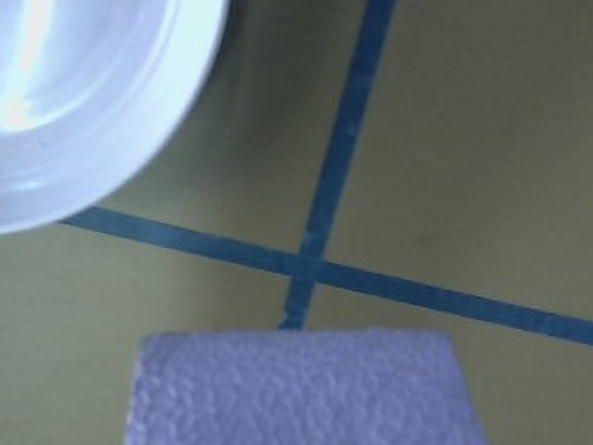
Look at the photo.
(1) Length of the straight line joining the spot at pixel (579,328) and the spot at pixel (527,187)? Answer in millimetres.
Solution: Around 65 mm, point to point.
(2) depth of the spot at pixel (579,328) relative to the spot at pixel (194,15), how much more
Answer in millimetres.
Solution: 62 mm more distance.
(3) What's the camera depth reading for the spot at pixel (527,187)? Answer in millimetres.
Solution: Its depth is about 320 mm.
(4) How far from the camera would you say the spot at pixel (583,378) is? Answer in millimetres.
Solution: It's 349 mm away.
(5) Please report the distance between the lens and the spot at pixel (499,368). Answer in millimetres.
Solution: It's 346 mm away.
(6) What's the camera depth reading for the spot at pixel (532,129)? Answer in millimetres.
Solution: It's roughly 312 mm from the lens.
